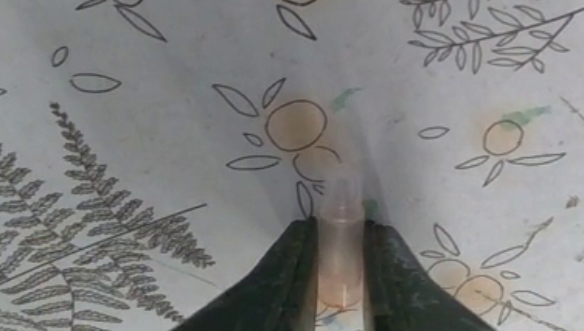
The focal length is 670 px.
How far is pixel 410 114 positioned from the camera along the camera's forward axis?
13.5 cm

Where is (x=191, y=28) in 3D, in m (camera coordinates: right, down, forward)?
(-0.019, -0.026, 0.131)

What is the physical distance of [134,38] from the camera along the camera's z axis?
0.435 ft

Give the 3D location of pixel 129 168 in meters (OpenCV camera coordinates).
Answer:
(-0.034, 0.001, 0.147)

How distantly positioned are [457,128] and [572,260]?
0.146ft

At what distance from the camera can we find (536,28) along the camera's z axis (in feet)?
0.408

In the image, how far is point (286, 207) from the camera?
0.487 ft

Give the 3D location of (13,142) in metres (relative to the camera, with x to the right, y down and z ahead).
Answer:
(-0.058, -0.005, 0.146)

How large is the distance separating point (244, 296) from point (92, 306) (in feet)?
0.263

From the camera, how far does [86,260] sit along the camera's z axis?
159mm

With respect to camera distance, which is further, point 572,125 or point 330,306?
point 330,306

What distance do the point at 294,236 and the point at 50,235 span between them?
61 mm

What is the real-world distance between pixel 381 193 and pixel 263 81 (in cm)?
3.5

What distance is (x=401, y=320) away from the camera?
0.088 metres

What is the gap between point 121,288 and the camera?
6.41 inches

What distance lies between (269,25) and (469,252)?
0.224ft

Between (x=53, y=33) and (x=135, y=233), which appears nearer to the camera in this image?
(x=53, y=33)

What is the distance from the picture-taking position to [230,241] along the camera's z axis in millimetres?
154

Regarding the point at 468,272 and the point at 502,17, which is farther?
the point at 468,272

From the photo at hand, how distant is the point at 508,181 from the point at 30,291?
0.375ft

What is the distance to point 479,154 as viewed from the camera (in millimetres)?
138
